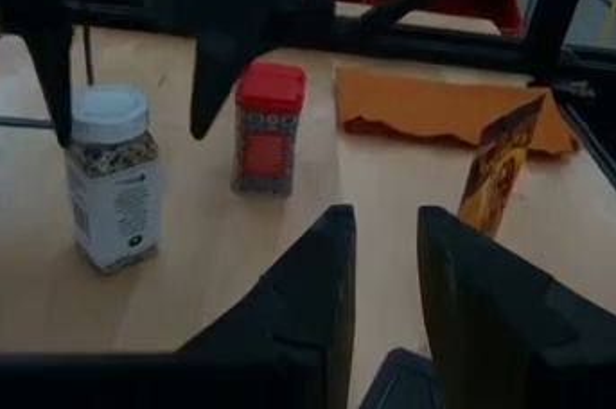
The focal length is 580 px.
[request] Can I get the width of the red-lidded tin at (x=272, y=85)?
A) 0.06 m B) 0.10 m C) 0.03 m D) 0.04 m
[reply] D
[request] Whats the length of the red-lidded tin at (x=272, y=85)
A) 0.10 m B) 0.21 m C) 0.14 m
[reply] A
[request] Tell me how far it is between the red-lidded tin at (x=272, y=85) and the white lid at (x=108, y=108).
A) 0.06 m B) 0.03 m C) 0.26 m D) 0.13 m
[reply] D
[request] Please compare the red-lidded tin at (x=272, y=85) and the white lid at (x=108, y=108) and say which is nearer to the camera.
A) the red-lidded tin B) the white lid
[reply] B
